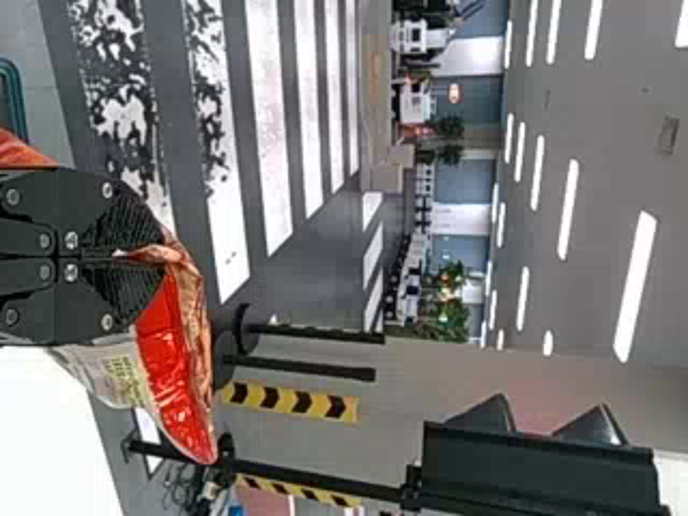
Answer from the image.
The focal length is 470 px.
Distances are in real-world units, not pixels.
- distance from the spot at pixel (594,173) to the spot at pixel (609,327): 170 cm
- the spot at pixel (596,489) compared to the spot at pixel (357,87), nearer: The spot at pixel (596,489)
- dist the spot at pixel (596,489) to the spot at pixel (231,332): 185 cm
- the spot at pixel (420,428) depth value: 244 cm
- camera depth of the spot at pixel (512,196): 1065 cm
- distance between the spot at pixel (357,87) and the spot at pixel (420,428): 471 cm
